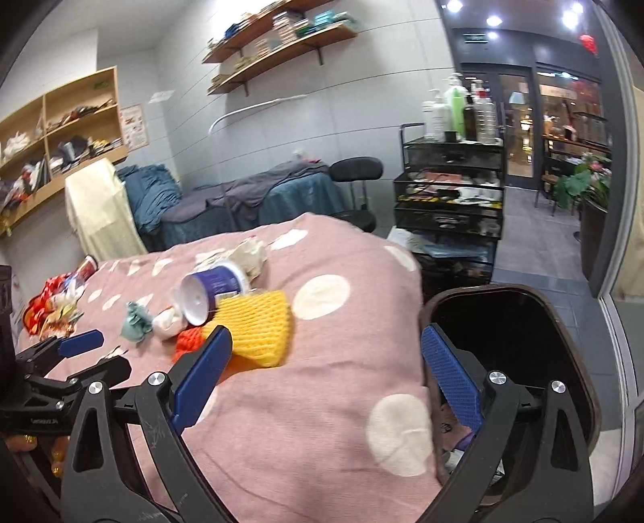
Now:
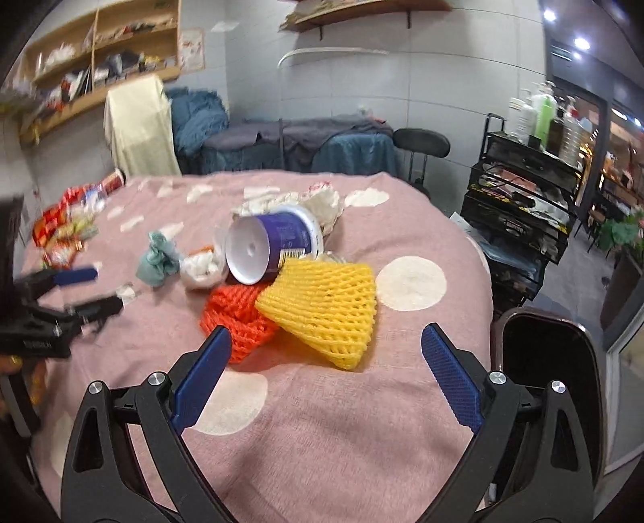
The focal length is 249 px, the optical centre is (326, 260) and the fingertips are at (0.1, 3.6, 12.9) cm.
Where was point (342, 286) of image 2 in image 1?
[260, 310]
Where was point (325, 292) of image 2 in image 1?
[248, 317]
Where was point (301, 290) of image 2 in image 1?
[232, 319]
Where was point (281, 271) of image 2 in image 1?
[217, 310]
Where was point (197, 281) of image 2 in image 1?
[166, 331]
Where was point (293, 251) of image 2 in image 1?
[226, 294]
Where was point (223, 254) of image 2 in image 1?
[180, 308]
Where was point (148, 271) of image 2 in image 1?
[129, 330]
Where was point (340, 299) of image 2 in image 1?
[259, 319]
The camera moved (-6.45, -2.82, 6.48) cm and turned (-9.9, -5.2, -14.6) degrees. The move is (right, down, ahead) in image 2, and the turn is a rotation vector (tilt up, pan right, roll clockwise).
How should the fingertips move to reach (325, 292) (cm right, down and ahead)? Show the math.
Match in image 1: (248, 317)
Lens distortion: too large to triangulate
Estimated depth ≈ 19.1 cm
Right of the camera = (x - centre x) * depth / focal length = (325 - 326) * 19.1 / 249 = -0.1 cm
Down from the camera = (y - centre y) * depth / focal length = (292 - 260) * 19.1 / 249 = 2.5 cm
From the fingertips = (right, down, depth) - fingertips = (-0.1, 2.5, 19.1) - (0.1, 3.6, 12.9) = (-0.2, -1.1, 6.2) cm
Between the fingers? no
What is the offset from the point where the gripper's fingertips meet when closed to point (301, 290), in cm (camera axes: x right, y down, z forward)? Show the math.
Match in image 1: (232, 319)
Lens distortion: too large to triangulate
Estimated depth ≈ 19.2 cm
Right of the camera = (x - centre x) * depth / focal length = (301 - 326) * 19.2 / 249 = -1.9 cm
Down from the camera = (y - centre y) * depth / focal length = (290 - 260) * 19.2 / 249 = 2.3 cm
From the fingertips = (right, down, depth) - fingertips = (-1.9, 2.3, 19.2) - (0.1, 3.6, 12.9) = (-2.0, -1.3, 6.3) cm
Between the fingers? no
